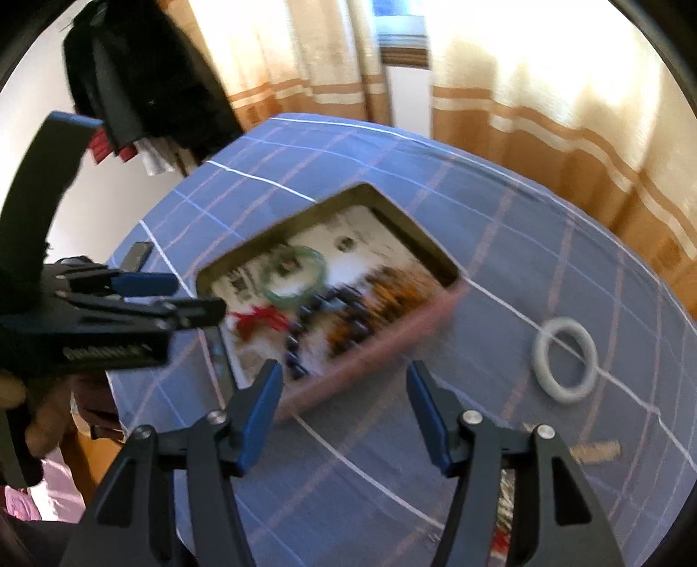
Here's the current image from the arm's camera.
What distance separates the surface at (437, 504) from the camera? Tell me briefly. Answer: Approximately 14.0 cm.
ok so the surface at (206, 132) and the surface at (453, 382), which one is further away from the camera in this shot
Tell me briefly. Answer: Farther: the surface at (206, 132)
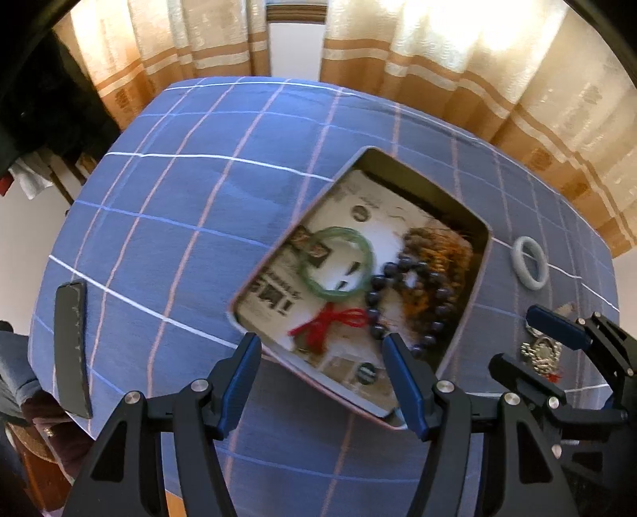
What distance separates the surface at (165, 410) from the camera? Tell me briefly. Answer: Approximately 6.3 cm.
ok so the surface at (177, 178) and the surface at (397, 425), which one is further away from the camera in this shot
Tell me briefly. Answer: Farther: the surface at (177, 178)
